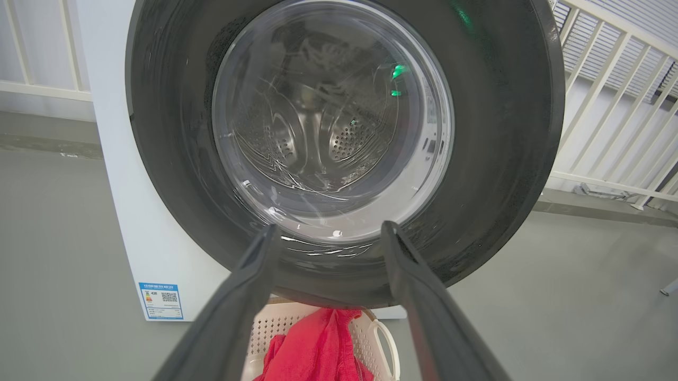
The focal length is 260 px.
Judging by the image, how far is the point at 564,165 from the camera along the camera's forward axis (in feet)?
3.806

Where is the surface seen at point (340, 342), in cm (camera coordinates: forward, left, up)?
(41.5, -0.3, -25.8)

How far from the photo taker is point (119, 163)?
0.325 meters

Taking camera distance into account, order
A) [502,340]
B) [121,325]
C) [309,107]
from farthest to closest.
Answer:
[502,340], [121,325], [309,107]

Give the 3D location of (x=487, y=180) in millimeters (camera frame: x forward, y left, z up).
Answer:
(282, -164, 3)

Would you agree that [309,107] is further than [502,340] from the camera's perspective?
No

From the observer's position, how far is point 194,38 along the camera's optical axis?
26.5 centimetres

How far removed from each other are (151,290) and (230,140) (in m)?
0.317

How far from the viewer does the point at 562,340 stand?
0.642m

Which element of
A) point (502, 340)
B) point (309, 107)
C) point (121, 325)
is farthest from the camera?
point (502, 340)

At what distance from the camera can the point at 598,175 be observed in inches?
46.79

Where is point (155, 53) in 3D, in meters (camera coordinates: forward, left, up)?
(0.254, 0.186, 0.133)

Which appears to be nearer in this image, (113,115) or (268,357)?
(113,115)

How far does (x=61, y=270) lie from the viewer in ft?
1.757

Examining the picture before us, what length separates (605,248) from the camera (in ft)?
3.561

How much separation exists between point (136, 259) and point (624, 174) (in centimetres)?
190.6

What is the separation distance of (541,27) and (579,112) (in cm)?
119.2

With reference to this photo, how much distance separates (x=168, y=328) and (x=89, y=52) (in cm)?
48.5

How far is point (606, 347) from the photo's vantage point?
0.642 m

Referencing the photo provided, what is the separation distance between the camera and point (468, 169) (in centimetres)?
29.5

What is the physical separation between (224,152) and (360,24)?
9.23 inches

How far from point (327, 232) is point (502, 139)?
256 mm
